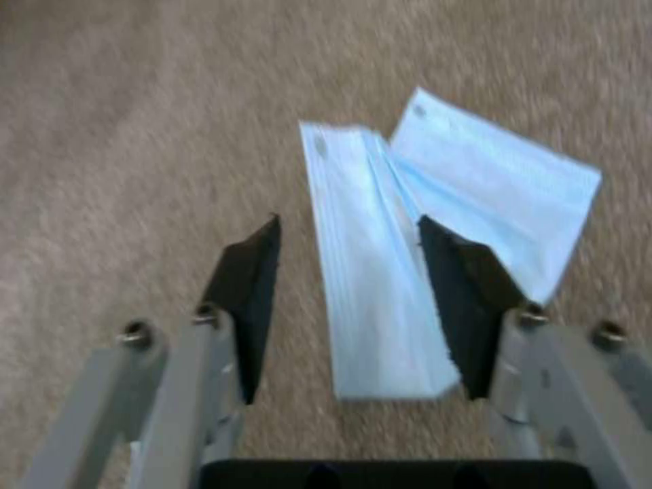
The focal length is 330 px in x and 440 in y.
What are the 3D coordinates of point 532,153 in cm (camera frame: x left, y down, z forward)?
(-9.6, -3.2, 15.3)

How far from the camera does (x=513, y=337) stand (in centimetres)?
7.6

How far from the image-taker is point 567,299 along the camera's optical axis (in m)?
0.13

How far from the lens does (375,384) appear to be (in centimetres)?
14.0

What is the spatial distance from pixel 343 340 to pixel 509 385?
80 mm

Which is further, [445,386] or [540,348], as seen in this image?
[445,386]

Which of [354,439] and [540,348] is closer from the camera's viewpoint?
[540,348]

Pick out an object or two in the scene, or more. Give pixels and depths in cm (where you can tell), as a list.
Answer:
- folded pale-blue paper [379, 272]: 14.9 cm
- carpet [136, 135]

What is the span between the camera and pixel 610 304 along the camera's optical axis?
125 mm

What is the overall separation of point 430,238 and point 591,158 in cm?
9.2

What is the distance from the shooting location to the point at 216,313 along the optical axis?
79 millimetres

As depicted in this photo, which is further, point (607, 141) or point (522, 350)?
point (607, 141)

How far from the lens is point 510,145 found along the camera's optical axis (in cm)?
15.7

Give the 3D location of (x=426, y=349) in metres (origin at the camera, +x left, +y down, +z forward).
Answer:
(-0.041, 0.033, 0.136)

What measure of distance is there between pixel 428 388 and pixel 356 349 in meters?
0.03

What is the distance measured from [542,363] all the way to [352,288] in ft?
0.29

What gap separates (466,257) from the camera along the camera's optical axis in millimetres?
95

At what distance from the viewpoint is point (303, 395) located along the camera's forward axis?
14.7cm
